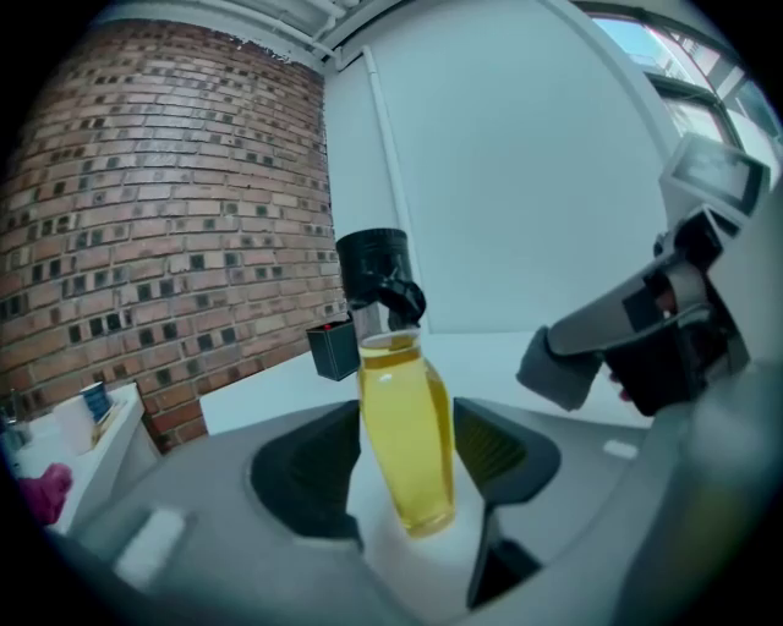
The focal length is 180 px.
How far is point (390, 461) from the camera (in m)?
0.09
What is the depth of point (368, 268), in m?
0.08
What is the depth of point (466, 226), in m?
0.51
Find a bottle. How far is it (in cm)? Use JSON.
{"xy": [404, 396], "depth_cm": 7.2}
